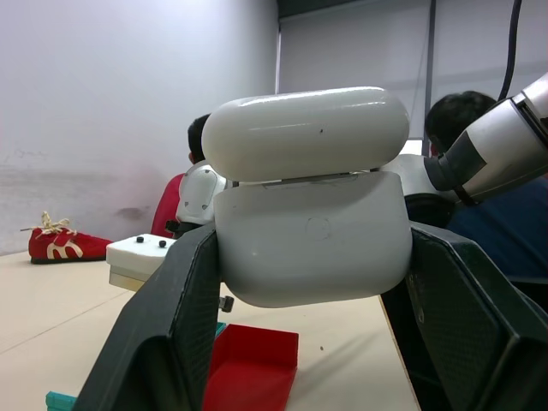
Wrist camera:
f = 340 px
Need to know the nearer one: the surface at (288, 357) or the white case near (312, 228).
=> white case near (312, 228)
is the surface at (399, 181) nearer to camera compared to the surface at (259, 336)
=> Yep
Figure out whether the surface at (313, 371) or the surface at (373, 143) is nearer the camera.
=> surface at (373, 143)
Is the surface at (240, 210) less than 5 cm out from the lens?
=> Nope
What's the range from the camera to the surface at (297, 263) (cm)? Just the number.
=> 8.4
Between the surface at (399, 181) and the white case near (312, 228), what's the distance (cm)? Just the number.
=> 2.8
how far apart the surface at (240, 210) and the surface at (313, 371)
Report lengths in cm. Just the number.
=> 29.8
Say how far the surface at (288, 357) is from the surface at (259, 336). Report lengths in cm. Just the number.
=> 3.5
